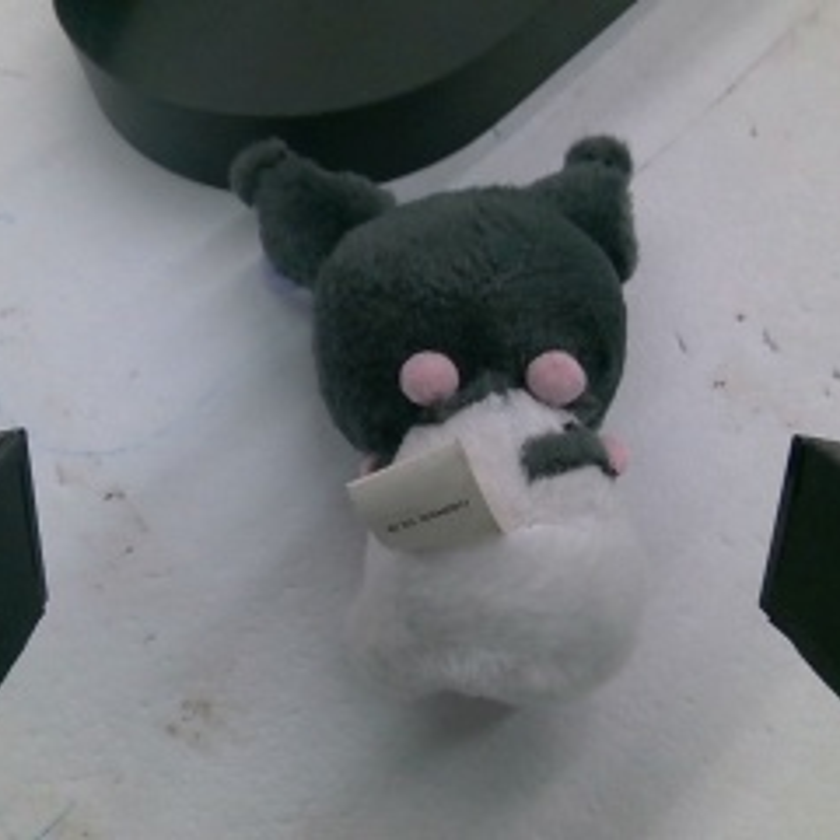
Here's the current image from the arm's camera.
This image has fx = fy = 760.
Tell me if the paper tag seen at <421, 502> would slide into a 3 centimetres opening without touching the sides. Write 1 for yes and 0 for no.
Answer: 1
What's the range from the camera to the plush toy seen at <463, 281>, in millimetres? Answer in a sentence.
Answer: The plush toy seen at <463, 281> is at a depth of 139 millimetres.
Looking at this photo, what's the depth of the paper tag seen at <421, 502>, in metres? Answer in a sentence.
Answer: Seen from the camera, the paper tag seen at <421, 502> lies at a depth of 0.110 metres.
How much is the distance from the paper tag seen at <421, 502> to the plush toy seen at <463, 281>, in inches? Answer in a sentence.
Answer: A string stretched from the paper tag seen at <421, 502> to the plush toy seen at <463, 281> would measure 1.9 inches.
